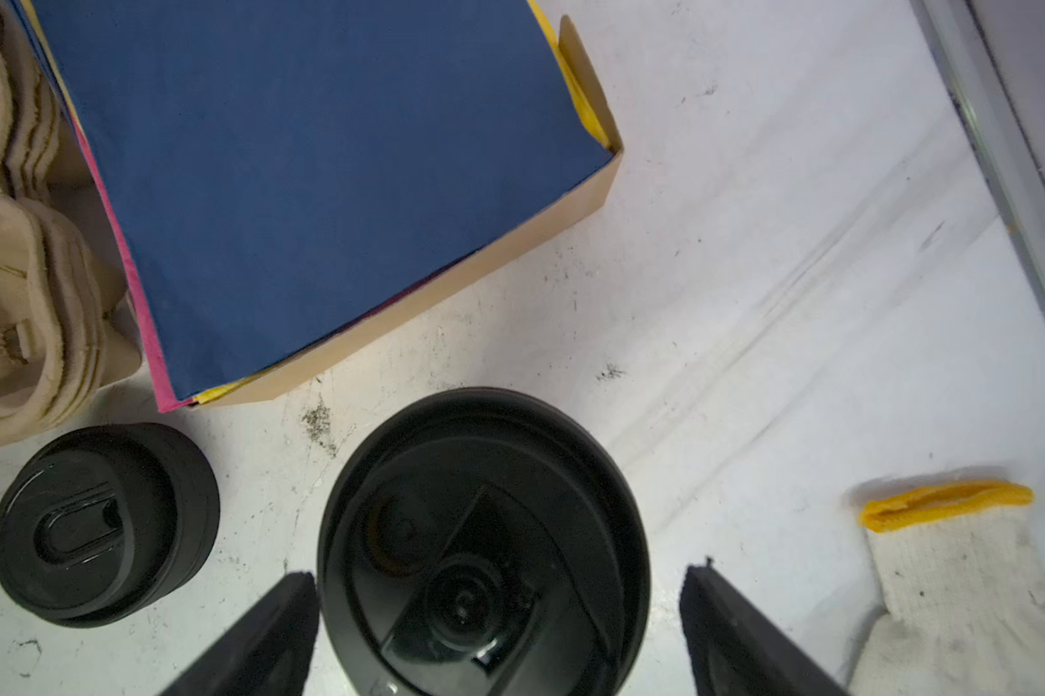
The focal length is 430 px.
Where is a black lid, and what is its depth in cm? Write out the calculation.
Position in the image: (104, 529)
Endpoints: (61, 436), (145, 604)
Apparent size = √((145 − 61)² + (604 − 436)²) = 188 px
Actual size ≈ 8.8 cm
Distance = focal length × actual size ÷ apparent size = 430 × 8.8 ÷ 188 = 20.1 cm
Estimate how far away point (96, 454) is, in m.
0.203
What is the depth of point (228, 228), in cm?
18.8
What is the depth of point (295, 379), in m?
0.220
